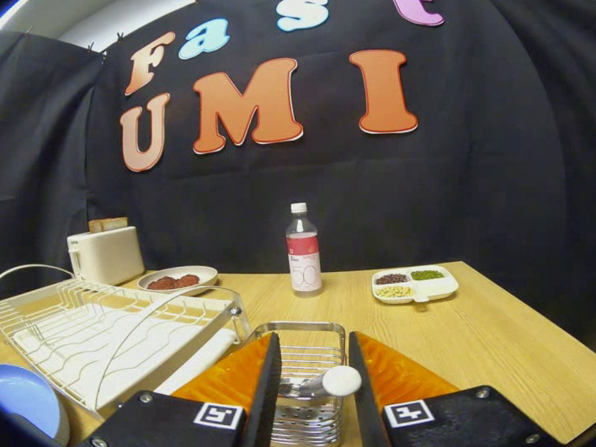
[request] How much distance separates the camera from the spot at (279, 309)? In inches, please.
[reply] 17.5 in
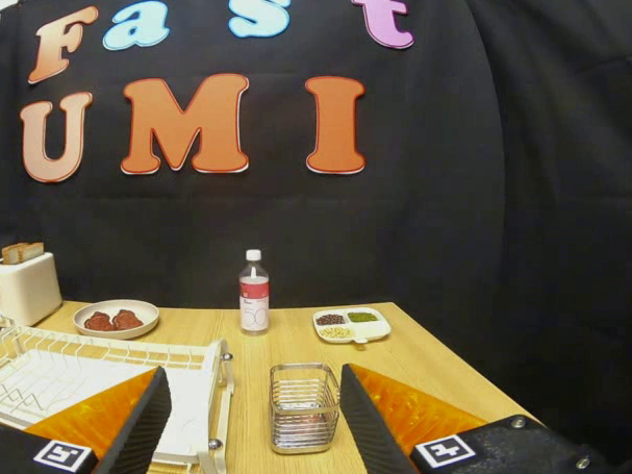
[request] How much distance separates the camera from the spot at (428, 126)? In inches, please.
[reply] 33.9 in
